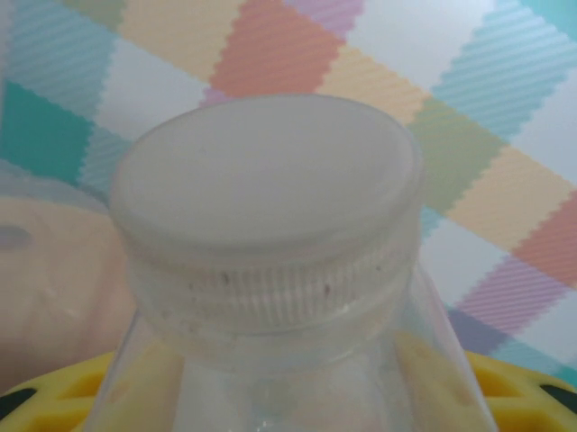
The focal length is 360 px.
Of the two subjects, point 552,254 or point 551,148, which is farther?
point 552,254

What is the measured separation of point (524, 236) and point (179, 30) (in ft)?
1.27

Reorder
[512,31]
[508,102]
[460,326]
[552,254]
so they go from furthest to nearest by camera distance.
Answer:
[460,326]
[552,254]
[508,102]
[512,31]

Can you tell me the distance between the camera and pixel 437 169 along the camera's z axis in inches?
13.29

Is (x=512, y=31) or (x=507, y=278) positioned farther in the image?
(x=507, y=278)

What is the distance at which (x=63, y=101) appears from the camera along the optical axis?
1.101 ft

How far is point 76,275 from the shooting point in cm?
32.8

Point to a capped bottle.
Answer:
[270,180]

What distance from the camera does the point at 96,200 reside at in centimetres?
38.0

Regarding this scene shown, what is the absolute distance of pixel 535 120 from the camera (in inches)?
12.20

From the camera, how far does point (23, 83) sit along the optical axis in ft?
1.08

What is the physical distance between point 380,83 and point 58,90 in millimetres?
299

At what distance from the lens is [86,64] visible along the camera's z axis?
1.044 feet

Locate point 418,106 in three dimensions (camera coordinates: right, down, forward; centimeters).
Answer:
(12.0, -9.8, 31.3)

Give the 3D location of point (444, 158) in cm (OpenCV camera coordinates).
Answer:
(15.2, -5.5, 33.2)

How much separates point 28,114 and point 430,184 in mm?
400

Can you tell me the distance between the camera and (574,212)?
346mm

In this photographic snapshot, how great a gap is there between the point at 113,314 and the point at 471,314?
39.6 cm
